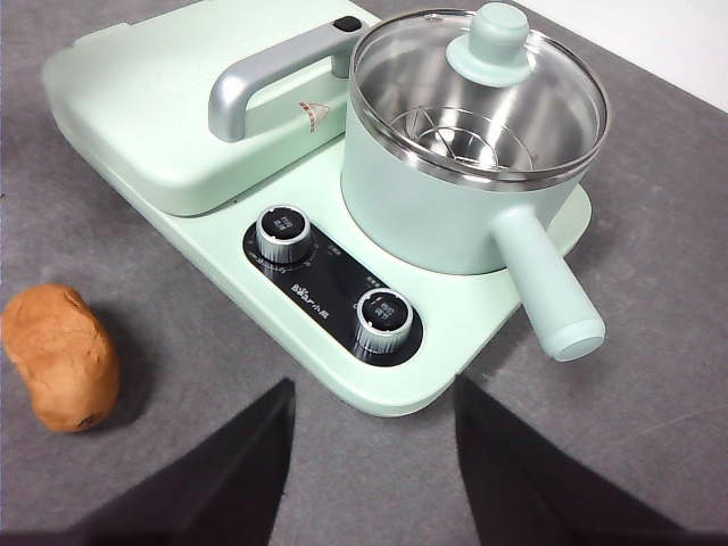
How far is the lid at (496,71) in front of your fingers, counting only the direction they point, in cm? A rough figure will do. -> 20 cm
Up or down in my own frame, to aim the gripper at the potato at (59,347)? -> down
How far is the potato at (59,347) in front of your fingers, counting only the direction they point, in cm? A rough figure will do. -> 15 cm
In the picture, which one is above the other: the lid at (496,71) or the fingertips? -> the lid at (496,71)
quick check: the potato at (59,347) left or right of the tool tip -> left
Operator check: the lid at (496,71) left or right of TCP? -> right
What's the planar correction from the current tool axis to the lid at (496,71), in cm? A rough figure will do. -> 7 cm to the right and 7 cm up
